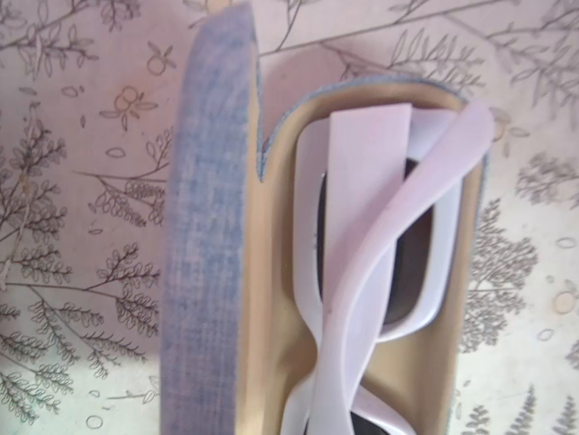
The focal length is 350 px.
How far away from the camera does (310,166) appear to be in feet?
0.402

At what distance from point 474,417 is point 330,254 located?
108 millimetres

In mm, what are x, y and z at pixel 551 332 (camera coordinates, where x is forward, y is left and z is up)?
(167, -102, -45)

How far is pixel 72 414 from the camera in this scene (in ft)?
0.376

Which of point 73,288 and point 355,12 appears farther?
point 355,12

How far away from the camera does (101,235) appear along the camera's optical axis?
0.377 feet

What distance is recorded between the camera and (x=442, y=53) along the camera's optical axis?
0.475ft

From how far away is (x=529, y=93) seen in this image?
15.5 centimetres

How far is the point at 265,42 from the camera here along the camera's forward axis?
0.419 ft

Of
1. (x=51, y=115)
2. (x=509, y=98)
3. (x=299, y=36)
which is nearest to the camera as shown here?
(x=51, y=115)

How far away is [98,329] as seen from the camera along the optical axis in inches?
4.57

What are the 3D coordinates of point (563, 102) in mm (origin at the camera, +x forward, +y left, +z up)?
(158, -94, 37)

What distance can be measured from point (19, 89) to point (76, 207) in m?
0.041

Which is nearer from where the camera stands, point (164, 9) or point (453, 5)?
point (164, 9)

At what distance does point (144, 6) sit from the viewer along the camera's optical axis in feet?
0.380

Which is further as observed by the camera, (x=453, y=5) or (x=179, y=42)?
(x=453, y=5)

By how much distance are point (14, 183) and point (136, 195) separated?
0.043 m

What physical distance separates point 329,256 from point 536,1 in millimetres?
112

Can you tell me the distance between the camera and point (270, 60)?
12.8 centimetres

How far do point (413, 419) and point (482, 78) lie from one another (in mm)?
115

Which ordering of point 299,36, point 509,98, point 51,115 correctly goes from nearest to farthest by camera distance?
point 51,115
point 299,36
point 509,98

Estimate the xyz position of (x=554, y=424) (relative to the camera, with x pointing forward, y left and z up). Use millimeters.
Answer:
(172, -110, -84)
